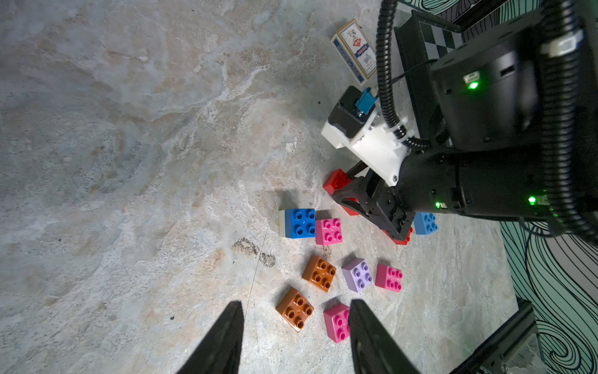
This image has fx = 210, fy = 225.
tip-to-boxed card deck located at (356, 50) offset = right by 4.3 in, up by 5.0 in, forward by 14.6 in
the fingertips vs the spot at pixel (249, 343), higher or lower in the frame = higher
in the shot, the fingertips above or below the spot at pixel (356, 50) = below
